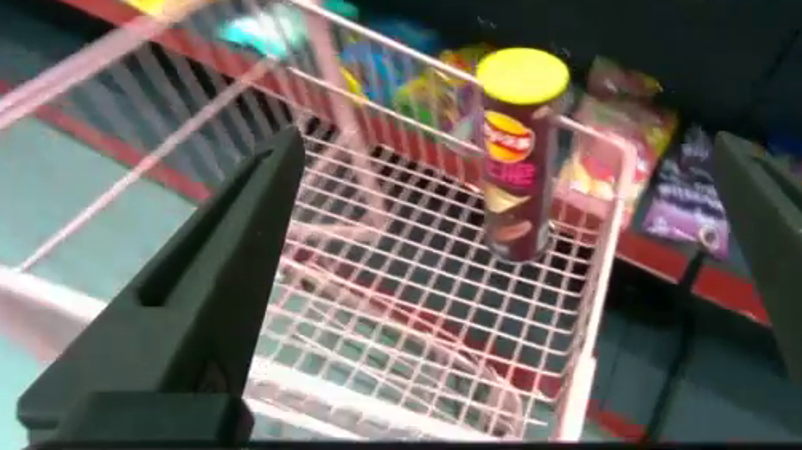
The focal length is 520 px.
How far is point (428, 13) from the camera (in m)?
0.977
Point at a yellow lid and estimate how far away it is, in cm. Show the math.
Position in the image: (523, 74)
Edges: (476, 76), (567, 76)
Span in pixels = 567 - 476 = 91 px
Real span: about 7.2 cm
Depth = focal length * real span / span in pixels = 520 * 7.2 / 91 = 41.1 cm
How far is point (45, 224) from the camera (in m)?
1.275
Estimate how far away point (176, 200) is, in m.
1.228
